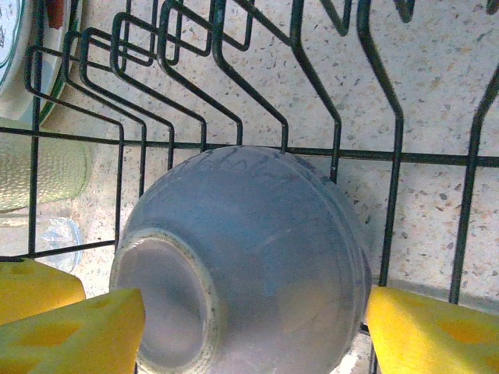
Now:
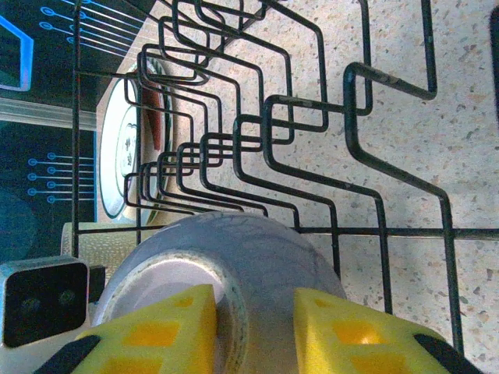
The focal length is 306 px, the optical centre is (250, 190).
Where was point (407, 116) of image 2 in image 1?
[418, 13]
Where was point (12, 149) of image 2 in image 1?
out of view
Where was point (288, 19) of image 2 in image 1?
out of view
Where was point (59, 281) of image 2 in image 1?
out of view
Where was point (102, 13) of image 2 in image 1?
out of view
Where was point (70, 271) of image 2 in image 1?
out of view
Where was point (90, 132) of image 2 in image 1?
out of view
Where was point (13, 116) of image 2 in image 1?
out of view
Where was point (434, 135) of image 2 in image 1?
[445, 35]
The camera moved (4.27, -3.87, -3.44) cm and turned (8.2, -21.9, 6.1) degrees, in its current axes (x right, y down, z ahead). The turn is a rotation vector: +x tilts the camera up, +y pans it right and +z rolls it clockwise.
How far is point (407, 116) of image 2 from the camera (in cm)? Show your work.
In image 1: (418, 13)
Lens distortion: small
Corrected for the turn = (418, 13) rotated by (-8.2, 21.9, -6.1) degrees = (567, -7)
Shift in x = 567 − 407 = 160 px
Pixels from centre = 567 − 250 = 317 px
Depth = (focal length × move right − pixels from centre × move ahead) / shift = (306 × 4.27 − 317 × (-3.44)) / 160 = (1306.62 − (-1090.48)) / 160 = 2397.1 / 160 = 15.0 cm
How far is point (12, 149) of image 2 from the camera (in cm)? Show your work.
In image 1: out of view, so can't triangulate
Depth ≈ 71.6 cm
